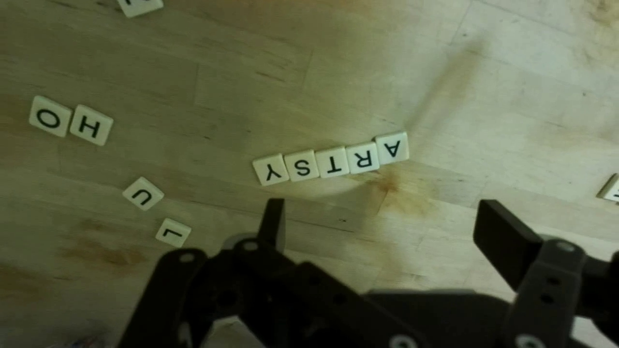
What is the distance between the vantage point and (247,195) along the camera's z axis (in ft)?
0.76

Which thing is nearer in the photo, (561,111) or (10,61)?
(10,61)

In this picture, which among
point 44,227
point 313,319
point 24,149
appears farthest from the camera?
point 44,227

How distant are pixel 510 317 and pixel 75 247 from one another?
269 mm

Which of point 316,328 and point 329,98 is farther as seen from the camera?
point 329,98

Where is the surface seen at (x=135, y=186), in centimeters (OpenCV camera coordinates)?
(-11.0, 0.6, 22.1)

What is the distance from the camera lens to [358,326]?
0.07m

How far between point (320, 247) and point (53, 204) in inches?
6.99

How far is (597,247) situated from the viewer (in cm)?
26.9

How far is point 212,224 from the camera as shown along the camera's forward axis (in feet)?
0.79

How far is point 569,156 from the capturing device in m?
0.23

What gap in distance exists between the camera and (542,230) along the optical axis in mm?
258

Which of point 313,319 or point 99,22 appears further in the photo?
point 99,22

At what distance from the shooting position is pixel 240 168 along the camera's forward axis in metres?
0.22

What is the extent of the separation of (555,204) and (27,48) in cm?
32.9

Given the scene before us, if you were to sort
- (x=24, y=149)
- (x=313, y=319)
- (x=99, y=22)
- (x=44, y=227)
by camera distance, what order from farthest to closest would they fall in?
1. (x=44, y=227)
2. (x=24, y=149)
3. (x=99, y=22)
4. (x=313, y=319)

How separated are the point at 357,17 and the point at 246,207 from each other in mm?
133

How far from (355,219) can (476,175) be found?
0.08 m

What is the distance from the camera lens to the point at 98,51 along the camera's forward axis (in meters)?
0.18

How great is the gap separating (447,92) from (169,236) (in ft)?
0.66

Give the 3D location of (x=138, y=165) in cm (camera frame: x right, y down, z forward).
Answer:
(-10.6, -0.6, 21.5)

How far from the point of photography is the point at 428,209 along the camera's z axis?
243 mm

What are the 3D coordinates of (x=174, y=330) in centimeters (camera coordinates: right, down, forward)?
(-3.1, 3.5, 8.0)
